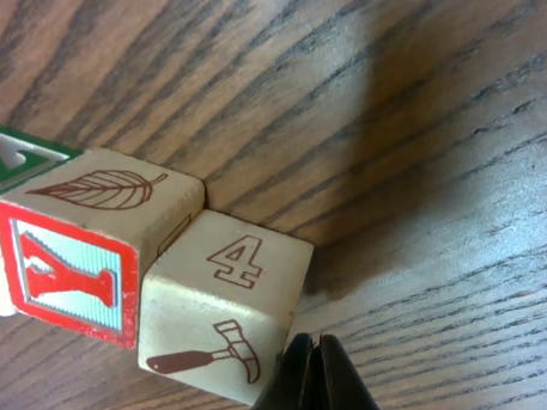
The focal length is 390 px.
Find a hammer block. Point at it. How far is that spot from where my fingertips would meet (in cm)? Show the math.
Where the fingertips would meet: pixel (312, 356), depth ≈ 9.5 cm
Hammer block: pixel (225, 279), depth ≈ 8.0 cm
Ahead = object depth - fingertip depth = 8.0 - 9.5 = -1.5 cm
Right of the fingertips ≈ -1.8 cm
Down from the fingertips ≈ -2.1 cm
Distance = sqrt(ahead^2 + right^2 + down^2) = sqrt((-1.5)^2 + (-1.8)^2 + (-2.1)^2) = 3.1 cm
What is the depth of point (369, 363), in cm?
11.7
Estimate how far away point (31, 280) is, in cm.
7.8
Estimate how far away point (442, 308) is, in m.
0.103
